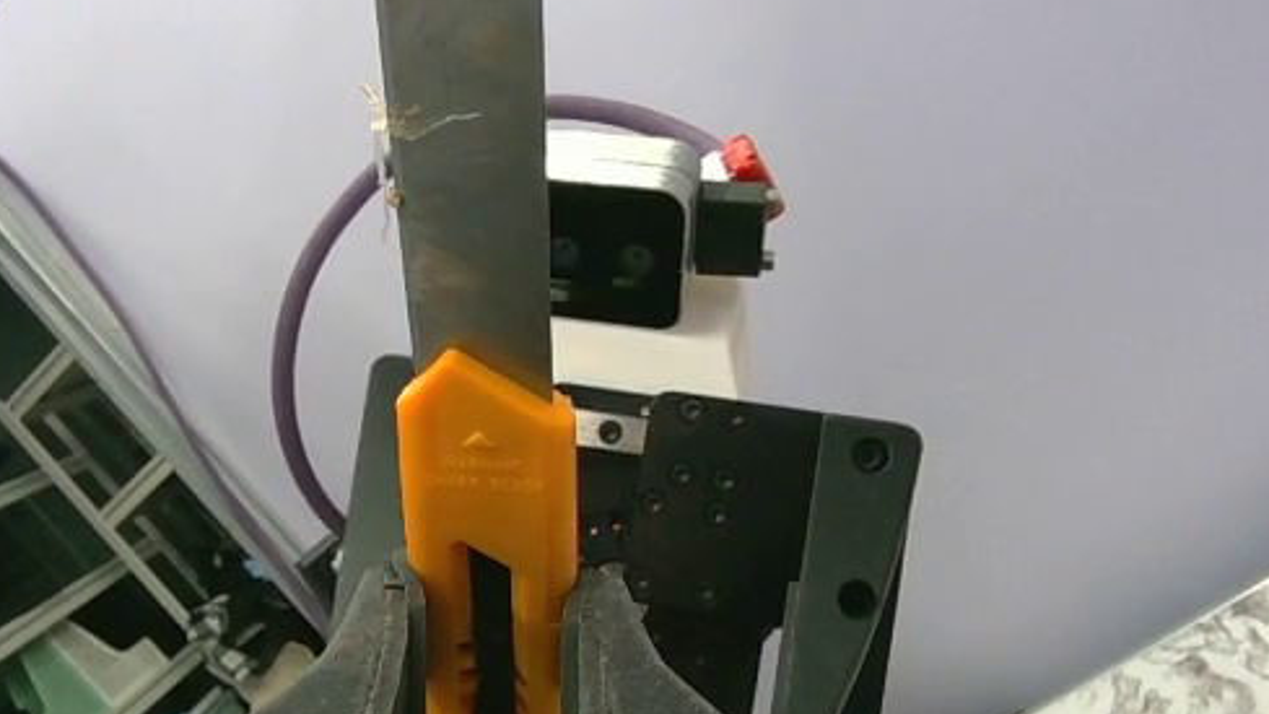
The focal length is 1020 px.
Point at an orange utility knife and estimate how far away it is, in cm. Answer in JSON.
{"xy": [489, 494], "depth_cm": 12.8}
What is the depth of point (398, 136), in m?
0.118
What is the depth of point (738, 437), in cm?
23.3
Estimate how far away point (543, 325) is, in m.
0.126
